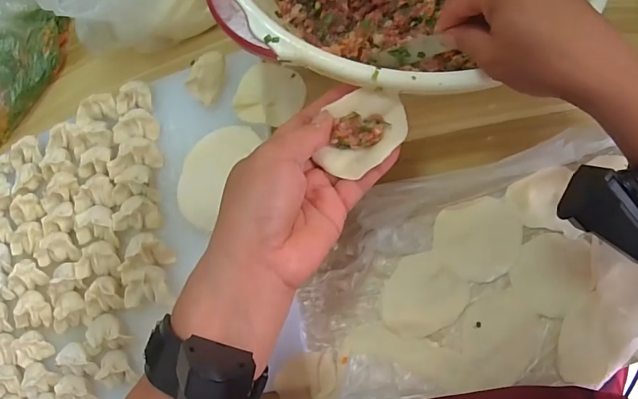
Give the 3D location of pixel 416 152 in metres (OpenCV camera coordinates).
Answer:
(0.083, -0.041, 0.378)

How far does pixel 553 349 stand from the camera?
0.963ft

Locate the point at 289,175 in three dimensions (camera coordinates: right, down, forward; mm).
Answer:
(-17, -14, 253)

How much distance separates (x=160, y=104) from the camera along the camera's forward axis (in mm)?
410

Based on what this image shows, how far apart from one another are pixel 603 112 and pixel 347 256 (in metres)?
0.22

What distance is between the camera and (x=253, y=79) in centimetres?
39.9

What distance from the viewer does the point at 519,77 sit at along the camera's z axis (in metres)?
0.22

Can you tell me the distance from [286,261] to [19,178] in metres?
0.34

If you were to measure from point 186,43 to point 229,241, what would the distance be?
12.39 inches

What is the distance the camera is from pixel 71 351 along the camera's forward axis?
1.096 ft

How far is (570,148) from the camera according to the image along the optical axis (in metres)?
0.30

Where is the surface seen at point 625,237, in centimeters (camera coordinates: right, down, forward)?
(16.5, 1.6, 20.1)

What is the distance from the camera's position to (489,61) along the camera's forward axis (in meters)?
0.23

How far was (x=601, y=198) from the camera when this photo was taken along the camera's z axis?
0.20 meters

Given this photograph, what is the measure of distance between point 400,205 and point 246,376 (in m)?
0.19

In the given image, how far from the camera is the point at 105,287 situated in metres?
0.34
